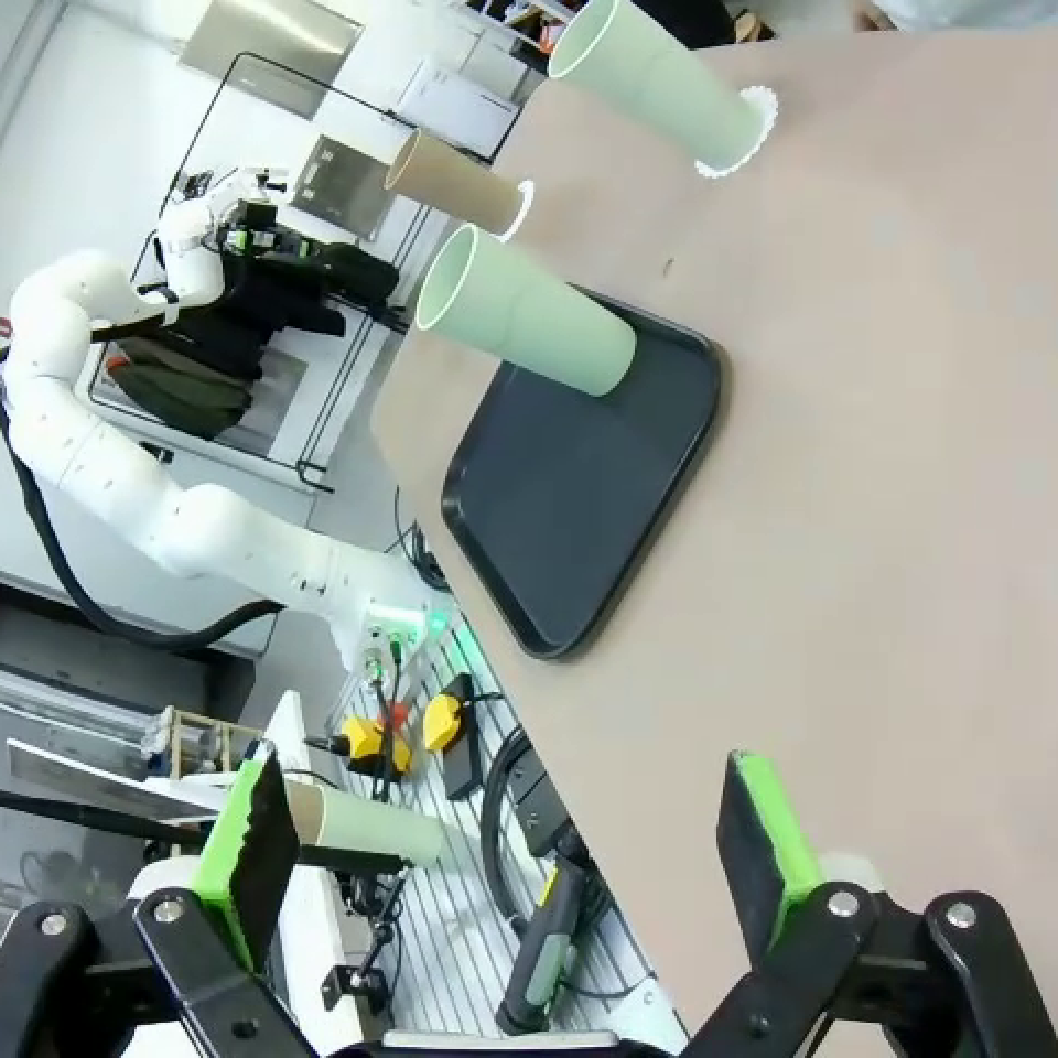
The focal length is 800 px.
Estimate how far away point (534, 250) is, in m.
0.856
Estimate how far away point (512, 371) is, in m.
0.791
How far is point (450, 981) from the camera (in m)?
0.806
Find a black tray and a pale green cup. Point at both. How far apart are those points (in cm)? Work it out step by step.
Black tray: pixel (563, 483), depth ≈ 64.9 cm
Pale green cup: pixel (490, 298), depth ≈ 54.1 cm
Offset across the image ≈ 13.6 cm
Depth offset = 64.9 - 54.1 = 10.8 cm
Distance = √(offset across the image² + depth offset²) = √(13.6² + 10.8²) = 17.4 cm
